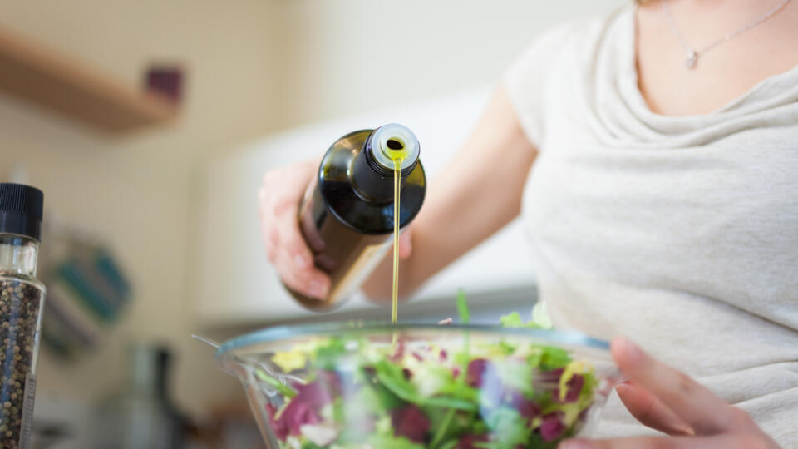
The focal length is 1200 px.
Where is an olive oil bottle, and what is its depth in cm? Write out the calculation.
Pixel: (359, 205)
Opposite edges: (314, 308), (396, 124)
Apparent size = √((396 − 314)² + (308 − 124)²) = 201 px
Physical size ≈ 14.8 cm
Distance = focal length × physical size ÷ apparent size = 1200 × 14.8 ÷ 201 = 88.4 cm
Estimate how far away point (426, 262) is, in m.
1.18
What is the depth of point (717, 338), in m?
0.94
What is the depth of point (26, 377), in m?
0.78
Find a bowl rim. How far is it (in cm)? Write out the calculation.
Pixel: (391, 328)
Opposite edges: (228, 341), (607, 341)
Apparent size = 607 − 228 = 379 px
Physical size ≈ 21.1 cm
Distance = focal length × physical size ÷ apparent size = 1200 × 21.1 ÷ 379 = 66.8 cm
